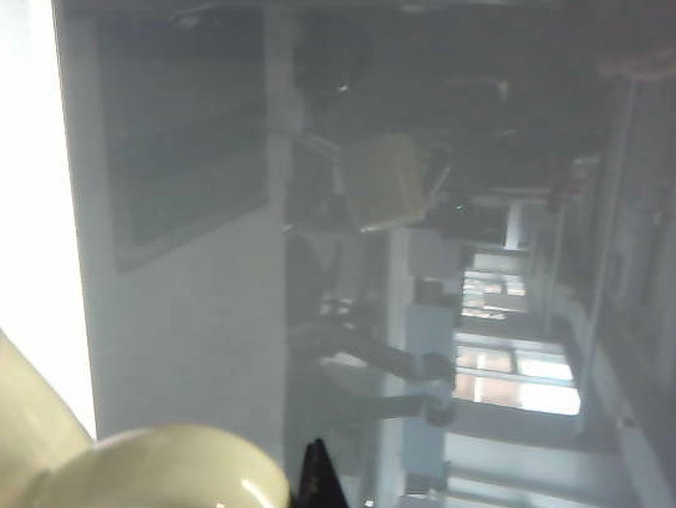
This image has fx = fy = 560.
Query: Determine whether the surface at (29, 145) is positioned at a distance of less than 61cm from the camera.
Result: Yes.
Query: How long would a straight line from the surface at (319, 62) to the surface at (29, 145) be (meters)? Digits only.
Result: 0.205
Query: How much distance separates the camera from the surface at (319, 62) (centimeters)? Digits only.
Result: 35.5
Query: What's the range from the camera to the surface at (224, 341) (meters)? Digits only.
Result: 0.420
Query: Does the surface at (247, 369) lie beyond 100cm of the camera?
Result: No.
